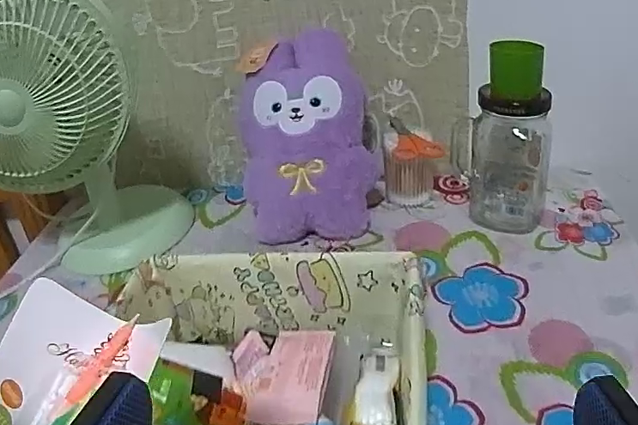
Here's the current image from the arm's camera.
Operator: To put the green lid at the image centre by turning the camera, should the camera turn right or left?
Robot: right
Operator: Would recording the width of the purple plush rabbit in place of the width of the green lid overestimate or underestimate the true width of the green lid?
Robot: overestimate
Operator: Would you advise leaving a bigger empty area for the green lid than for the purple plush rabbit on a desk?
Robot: no
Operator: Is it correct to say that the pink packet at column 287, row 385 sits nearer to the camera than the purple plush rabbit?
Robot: yes
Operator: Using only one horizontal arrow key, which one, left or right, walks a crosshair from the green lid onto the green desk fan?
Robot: left
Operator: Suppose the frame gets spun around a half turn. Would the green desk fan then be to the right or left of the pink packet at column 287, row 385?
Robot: right
